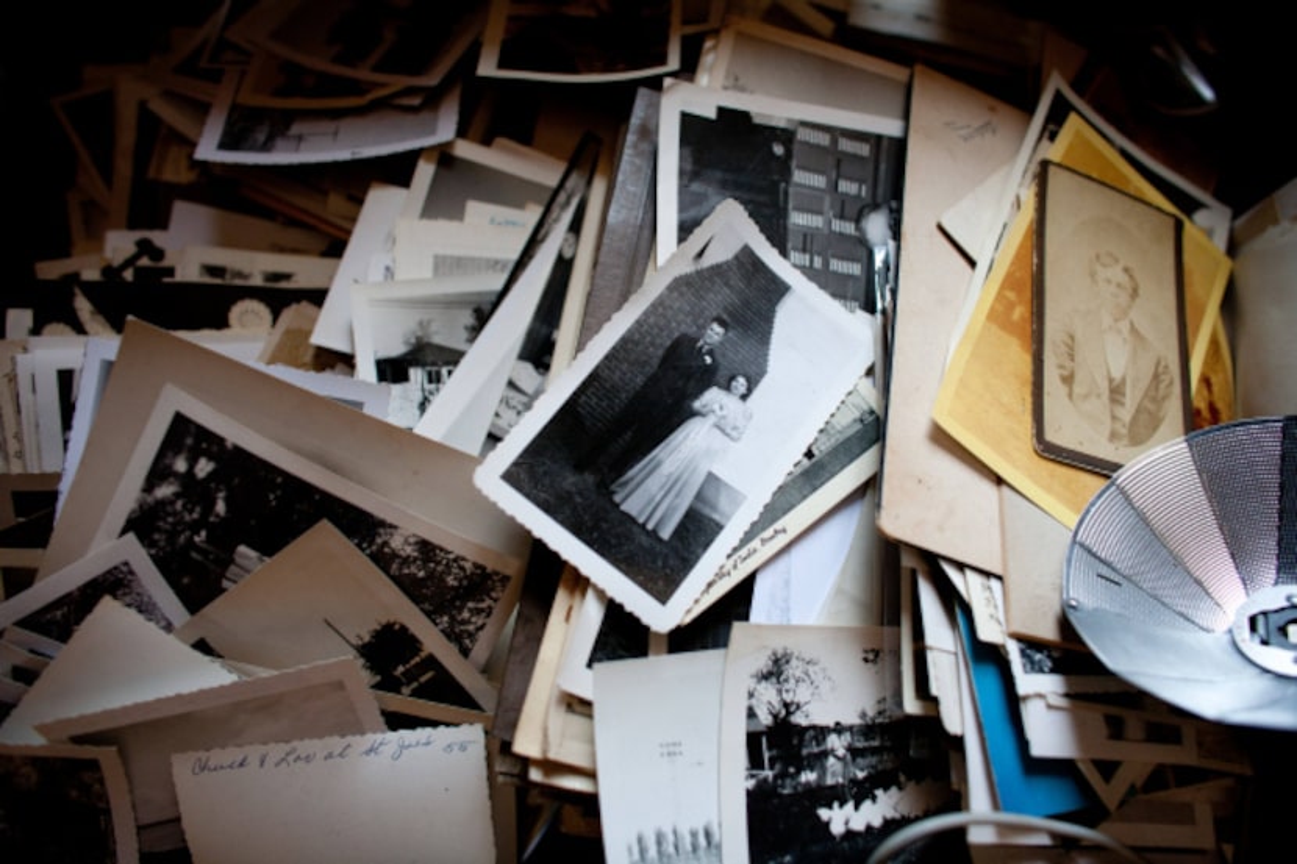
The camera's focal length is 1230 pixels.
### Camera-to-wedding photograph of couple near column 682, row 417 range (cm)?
about 40.0 cm

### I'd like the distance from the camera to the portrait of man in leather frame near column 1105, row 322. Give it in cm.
about 40.9 cm

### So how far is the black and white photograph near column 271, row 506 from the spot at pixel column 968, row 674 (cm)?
about 23.1 cm

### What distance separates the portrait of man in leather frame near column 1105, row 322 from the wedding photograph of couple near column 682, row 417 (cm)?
about 14.5 cm

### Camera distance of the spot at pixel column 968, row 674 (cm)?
about 36.5 cm

